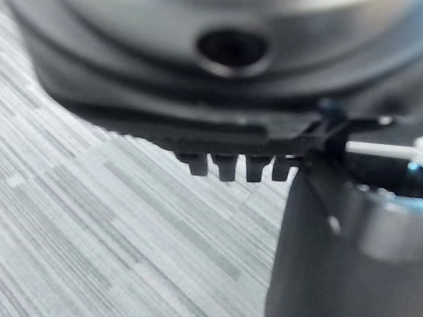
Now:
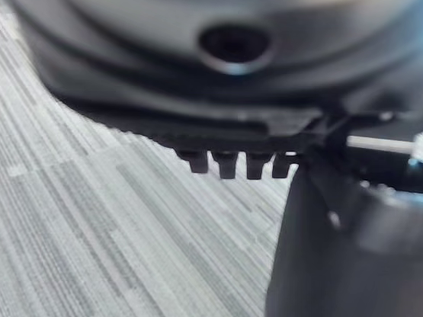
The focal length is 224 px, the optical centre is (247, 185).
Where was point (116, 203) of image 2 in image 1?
[111, 196]
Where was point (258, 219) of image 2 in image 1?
[238, 192]
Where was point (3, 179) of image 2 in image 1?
[5, 190]
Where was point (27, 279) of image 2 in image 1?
[50, 268]
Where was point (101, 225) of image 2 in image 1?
[102, 216]
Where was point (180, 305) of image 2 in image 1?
[180, 269]
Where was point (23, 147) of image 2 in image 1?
[14, 158]
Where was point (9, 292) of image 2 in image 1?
[38, 280]
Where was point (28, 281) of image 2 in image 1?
[52, 269]
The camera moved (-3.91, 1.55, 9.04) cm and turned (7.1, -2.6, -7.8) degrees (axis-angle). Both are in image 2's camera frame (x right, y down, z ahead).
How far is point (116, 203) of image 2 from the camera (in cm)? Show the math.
In image 1: (111, 196)
Lens distortion: small
With the camera's turn undone = (111, 196) rotated by (-7.1, 2.6, 7.8) degrees = (121, 206)
Shift in x = 121 - 116 = 5 px, too small to triangulate
Estimated depth ≈ 54.4 cm
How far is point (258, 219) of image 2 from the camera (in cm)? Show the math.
In image 1: (238, 192)
Lens distortion: small
With the camera's turn undone = (238, 192) rotated by (-7.1, 2.6, 7.8) degrees = (245, 219)
Shift in x = 245 - 258 = -13 px
Pixels from centre = 245 - 247 = -2 px
Depth = (focal length · move right - pixels from centre · move ahead) / shift = (224 · (-3.91) - (-2) · 9.04) / (-13) = (-875.84 - (-18.08)) / (-13) = -857.76 / (-13) = 66.0 cm
